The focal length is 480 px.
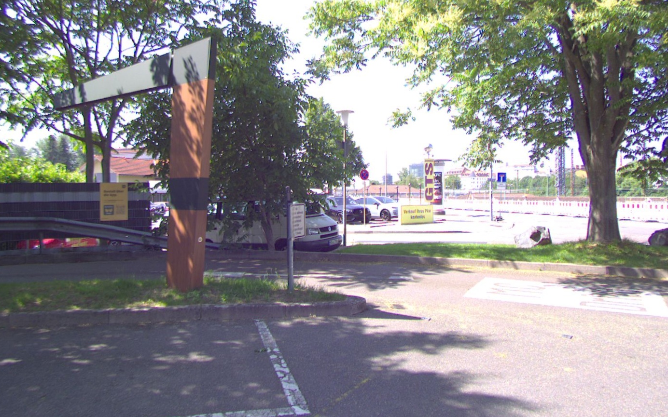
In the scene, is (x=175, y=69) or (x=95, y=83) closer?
(x=175, y=69)

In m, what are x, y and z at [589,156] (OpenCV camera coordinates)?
(5.48, -1.09, 10.61)

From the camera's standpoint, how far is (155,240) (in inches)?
852

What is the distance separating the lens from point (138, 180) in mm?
10458

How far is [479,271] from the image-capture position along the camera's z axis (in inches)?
354

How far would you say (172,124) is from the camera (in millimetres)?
6215

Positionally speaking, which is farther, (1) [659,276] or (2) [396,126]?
(2) [396,126]

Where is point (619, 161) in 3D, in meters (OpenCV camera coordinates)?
(5.97, -0.96, 10.42)

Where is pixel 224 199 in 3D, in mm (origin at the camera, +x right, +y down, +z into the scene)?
(-2628, -199, 11278)

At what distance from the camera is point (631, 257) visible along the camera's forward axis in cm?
943

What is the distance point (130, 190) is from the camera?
10.9 m

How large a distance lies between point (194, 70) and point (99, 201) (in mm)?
6018

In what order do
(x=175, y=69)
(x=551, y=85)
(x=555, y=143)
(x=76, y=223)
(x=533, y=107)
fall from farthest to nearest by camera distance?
(x=555, y=143)
(x=533, y=107)
(x=551, y=85)
(x=76, y=223)
(x=175, y=69)

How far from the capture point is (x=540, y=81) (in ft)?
39.0

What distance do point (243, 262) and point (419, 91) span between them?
7.69 metres

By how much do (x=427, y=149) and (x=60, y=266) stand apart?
23788mm

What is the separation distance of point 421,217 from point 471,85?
16.9 meters

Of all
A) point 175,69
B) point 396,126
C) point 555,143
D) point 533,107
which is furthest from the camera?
point 396,126

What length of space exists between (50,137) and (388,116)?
363 inches

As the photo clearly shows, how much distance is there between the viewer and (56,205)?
33.9 ft

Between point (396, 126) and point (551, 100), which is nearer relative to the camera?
point (551, 100)

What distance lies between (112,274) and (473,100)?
9530 mm

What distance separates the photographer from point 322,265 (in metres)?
9.45
